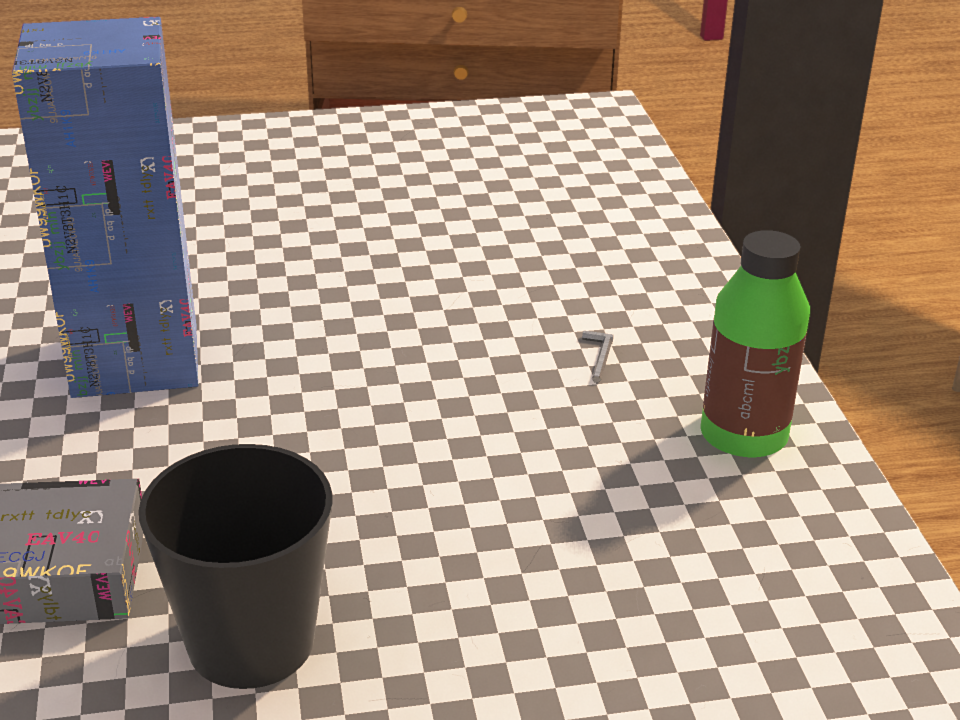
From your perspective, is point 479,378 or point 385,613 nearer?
point 385,613

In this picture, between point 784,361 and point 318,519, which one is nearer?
point 318,519

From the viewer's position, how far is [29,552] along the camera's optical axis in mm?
695

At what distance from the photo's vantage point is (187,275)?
0.849m

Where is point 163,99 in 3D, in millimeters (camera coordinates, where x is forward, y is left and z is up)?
(758, 167, 138)

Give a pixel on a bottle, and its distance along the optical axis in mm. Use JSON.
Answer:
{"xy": [756, 349], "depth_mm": 773}

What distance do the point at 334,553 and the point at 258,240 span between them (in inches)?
13.24

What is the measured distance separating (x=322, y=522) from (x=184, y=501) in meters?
0.080

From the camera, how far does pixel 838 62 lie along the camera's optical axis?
2.088 m

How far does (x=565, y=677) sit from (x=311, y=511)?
5.60 inches

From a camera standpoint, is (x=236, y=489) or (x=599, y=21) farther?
(x=599, y=21)

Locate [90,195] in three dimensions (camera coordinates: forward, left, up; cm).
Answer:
(78.1, 21.2, 9.0)

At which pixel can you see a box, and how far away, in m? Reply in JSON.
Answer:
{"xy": [109, 202], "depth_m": 0.786}

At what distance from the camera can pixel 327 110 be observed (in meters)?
1.194

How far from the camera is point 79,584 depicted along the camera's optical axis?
2.249 ft

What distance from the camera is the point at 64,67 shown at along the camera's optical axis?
2.432 ft

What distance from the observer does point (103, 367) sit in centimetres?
84.4

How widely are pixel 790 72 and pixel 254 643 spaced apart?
5.366 ft

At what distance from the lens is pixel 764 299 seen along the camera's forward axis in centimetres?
76.4
